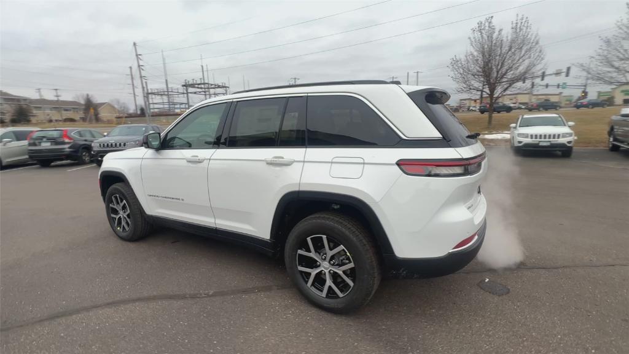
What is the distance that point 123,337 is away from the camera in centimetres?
250

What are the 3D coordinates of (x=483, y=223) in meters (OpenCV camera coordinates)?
(1.45, 0.40, 2.82)

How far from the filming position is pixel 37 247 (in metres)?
4.37

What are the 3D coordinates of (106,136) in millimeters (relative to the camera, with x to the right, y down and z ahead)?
(-7779, -1505, 12344)

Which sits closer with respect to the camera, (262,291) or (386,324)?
(386,324)

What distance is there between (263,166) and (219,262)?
1.46 meters

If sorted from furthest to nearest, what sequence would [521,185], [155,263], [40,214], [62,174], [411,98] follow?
[62,174]
[521,185]
[40,214]
[155,263]
[411,98]

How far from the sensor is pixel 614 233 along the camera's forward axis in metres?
4.23

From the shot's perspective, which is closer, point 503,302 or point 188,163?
point 503,302

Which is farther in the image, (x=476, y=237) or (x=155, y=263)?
(x=155, y=263)

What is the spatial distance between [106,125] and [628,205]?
65.7m

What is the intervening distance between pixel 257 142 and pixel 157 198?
5.32ft

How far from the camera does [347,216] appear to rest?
2641 mm

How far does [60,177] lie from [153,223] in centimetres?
866

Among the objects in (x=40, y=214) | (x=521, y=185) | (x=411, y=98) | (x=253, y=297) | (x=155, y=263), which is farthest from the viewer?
(x=521, y=185)

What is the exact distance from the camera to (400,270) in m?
2.49

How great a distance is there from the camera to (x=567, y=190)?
21.4 feet

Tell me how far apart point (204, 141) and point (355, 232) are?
76.4 inches

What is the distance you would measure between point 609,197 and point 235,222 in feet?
21.8

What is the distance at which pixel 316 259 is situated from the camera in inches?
108

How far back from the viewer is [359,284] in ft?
8.29

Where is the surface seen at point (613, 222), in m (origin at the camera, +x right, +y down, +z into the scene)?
(4.19, 0.64, 4.61)

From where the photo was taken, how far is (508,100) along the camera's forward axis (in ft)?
254
